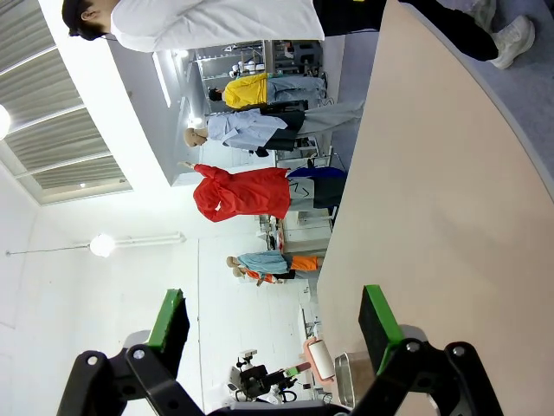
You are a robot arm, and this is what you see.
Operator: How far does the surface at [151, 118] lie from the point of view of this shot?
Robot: Seen from the camera, the surface at [151, 118] lies at a depth of 350.2 centimeters.
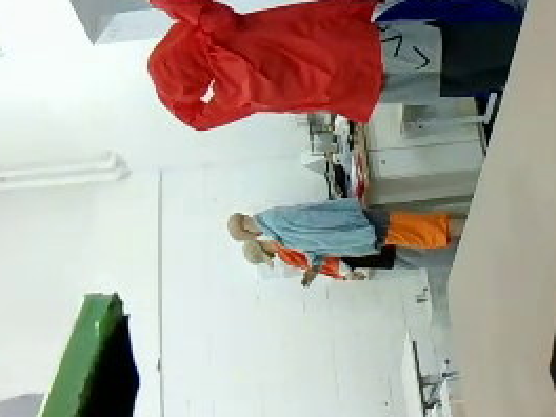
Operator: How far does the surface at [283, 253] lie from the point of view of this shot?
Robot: Seen from the camera, the surface at [283, 253] lies at a depth of 509.8 centimeters.
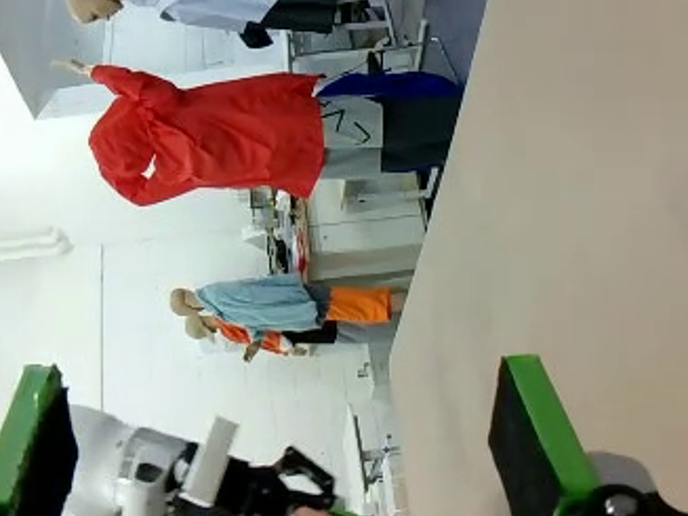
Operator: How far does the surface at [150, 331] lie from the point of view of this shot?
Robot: Seen from the camera, the surface at [150, 331] lies at a depth of 595.4 centimeters.
